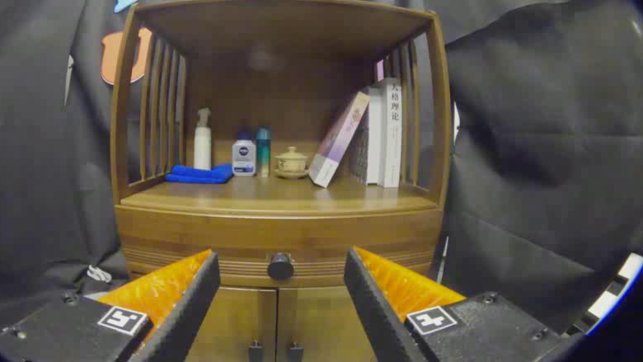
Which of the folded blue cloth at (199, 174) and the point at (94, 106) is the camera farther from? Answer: point at (94, 106)
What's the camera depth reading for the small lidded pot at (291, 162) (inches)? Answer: 25.3
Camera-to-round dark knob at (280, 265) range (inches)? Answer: 13.6
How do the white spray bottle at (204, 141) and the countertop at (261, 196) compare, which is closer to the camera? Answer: countertop
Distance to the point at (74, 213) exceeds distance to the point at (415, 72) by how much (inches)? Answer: 14.8
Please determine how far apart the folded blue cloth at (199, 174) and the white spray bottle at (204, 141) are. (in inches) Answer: 5.1
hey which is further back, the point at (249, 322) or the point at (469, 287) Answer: point at (469, 287)
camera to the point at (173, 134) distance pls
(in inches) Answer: 22.2
